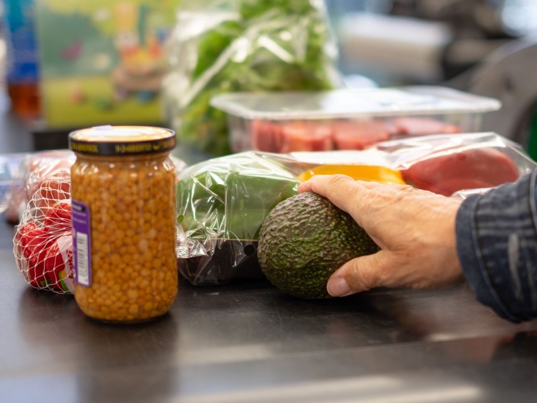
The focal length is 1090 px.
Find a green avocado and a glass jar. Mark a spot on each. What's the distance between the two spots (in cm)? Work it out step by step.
Green avocado: at (308, 244), depth ≈ 77.1 cm
Glass jar: at (124, 221), depth ≈ 71.3 cm
Gap across the image ≈ 12.0 cm
Depth gap = 77.1 - 71.3 = 5.8 cm
Straight-line distance = √(gap across the image² + depth gap²) = √(12.0² + 5.8²) = 13.3 cm
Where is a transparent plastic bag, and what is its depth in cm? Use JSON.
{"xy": [277, 177], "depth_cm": 84.9}
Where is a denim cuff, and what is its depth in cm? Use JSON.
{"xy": [509, 253], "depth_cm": 69.2}
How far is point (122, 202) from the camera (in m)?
0.71
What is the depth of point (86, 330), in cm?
72.7
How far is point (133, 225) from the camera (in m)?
0.72
